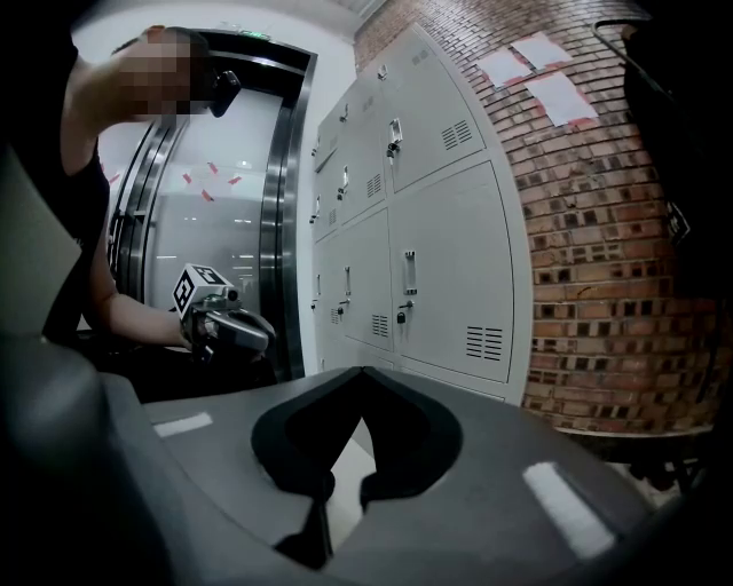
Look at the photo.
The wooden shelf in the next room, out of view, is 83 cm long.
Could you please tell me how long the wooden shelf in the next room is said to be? The wooden shelf in the next room is said to be 83 cm long.
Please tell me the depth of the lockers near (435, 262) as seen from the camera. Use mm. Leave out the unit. 375
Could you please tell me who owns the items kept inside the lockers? I'm afraid I can't tell from the photo who owns anything kept inside the lockers.
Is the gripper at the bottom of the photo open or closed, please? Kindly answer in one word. Open
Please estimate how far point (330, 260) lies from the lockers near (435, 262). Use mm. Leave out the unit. 518
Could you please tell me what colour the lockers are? The lockers are light grey.
